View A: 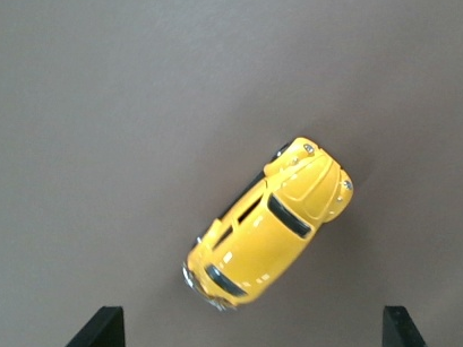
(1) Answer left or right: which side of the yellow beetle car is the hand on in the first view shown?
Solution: left
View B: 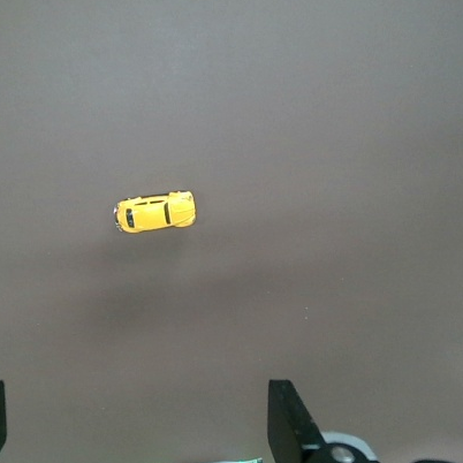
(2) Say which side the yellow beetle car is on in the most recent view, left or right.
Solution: left
